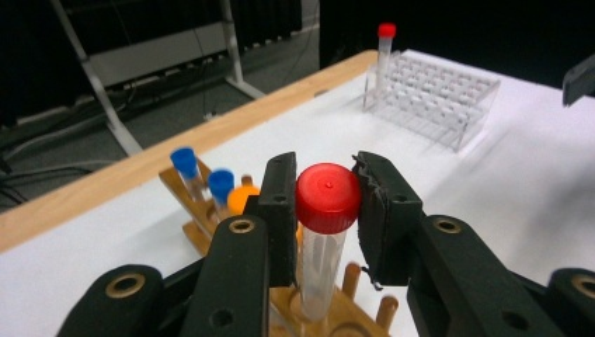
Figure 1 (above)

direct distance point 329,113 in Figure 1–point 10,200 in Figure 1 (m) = 1.46
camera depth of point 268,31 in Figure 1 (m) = 2.44
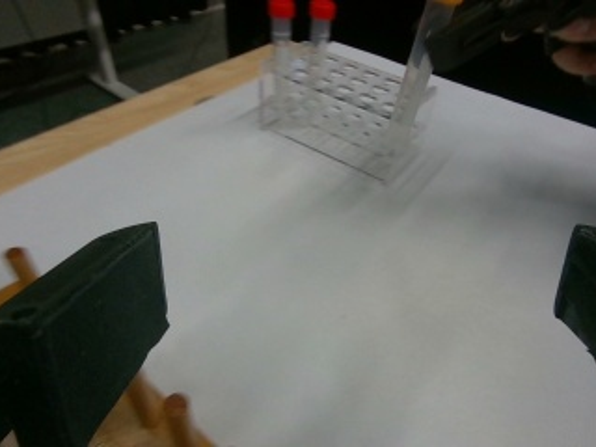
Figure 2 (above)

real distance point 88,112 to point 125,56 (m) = 0.56
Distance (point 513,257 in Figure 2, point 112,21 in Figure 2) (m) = 2.36
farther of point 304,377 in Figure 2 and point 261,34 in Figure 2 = point 261,34 in Figure 2
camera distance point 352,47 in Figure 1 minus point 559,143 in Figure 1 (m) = 1.18
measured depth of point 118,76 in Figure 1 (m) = 1.51
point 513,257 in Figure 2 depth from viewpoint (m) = 0.32
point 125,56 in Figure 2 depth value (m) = 2.02
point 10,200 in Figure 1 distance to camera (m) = 1.24
